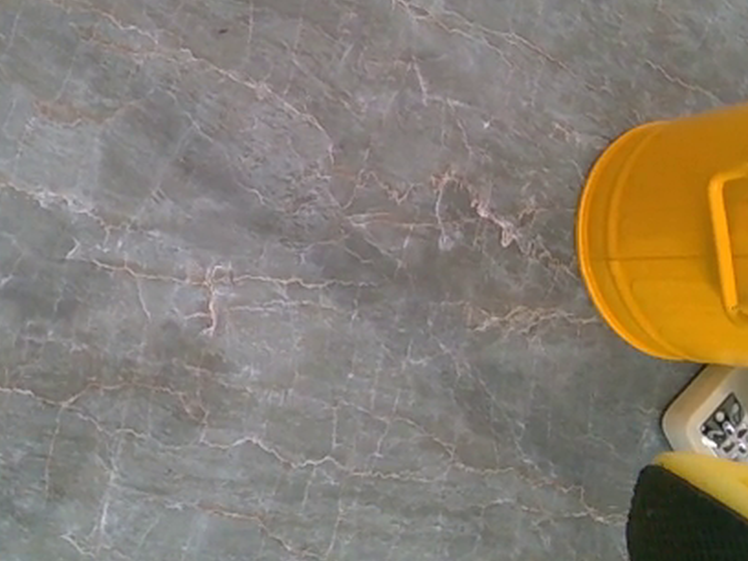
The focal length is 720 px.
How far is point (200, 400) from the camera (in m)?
0.225
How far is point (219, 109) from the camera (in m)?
0.234
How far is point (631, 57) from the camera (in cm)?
28.2
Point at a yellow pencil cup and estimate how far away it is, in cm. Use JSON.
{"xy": [723, 220], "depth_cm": 20.1}
